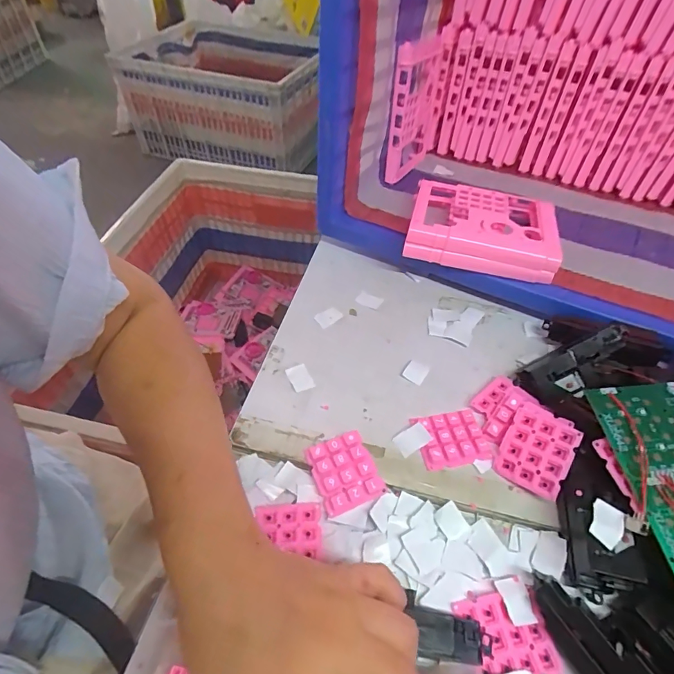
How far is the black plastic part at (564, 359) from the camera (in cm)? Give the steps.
Opposite edges: (519, 381), (623, 329)
True span: about 10.7 cm
Span in the image = sqrt((623 - 519)^2 + (381 - 329)^2) = 116 px
Focal length: about 420 px
Distance = focal length * true span / span in the image = 420 * 10.7 / 116 = 38.7 cm
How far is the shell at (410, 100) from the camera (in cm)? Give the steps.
Opposite edges: (417, 40), (402, 178)
True span: about 19.7 cm
Span in the image = sqrt((417 - 402)^2 + (178 - 40)^2) = 139 px
Distance = focal length * true span / span in the image = 420 * 19.7 / 139 = 59.5 cm
